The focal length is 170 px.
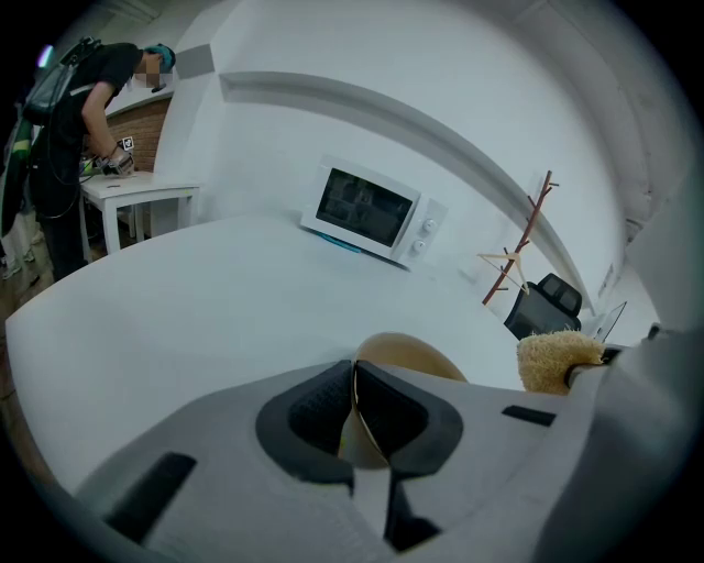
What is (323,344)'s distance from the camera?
0.568 feet

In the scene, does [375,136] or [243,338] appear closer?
[243,338]

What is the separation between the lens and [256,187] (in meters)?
0.839

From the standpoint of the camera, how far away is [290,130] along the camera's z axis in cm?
71.2

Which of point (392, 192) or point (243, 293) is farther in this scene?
point (392, 192)

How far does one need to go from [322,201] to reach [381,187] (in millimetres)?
181

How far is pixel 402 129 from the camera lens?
0.718 meters

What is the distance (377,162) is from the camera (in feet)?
2.630

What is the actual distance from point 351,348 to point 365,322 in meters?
0.057

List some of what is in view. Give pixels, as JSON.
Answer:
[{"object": "person", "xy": [66, 133]}]

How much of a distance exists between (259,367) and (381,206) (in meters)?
0.496

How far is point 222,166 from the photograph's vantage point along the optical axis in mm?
767

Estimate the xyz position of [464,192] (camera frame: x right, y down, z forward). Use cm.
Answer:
(70.8, -54.7, 84.9)

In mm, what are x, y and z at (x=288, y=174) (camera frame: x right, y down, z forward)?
(-354, -604, 819)

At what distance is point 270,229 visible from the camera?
42.0cm

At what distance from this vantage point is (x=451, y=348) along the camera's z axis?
0.253 m

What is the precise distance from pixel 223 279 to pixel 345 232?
1.280ft

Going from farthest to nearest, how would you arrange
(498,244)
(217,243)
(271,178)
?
(498,244), (271,178), (217,243)
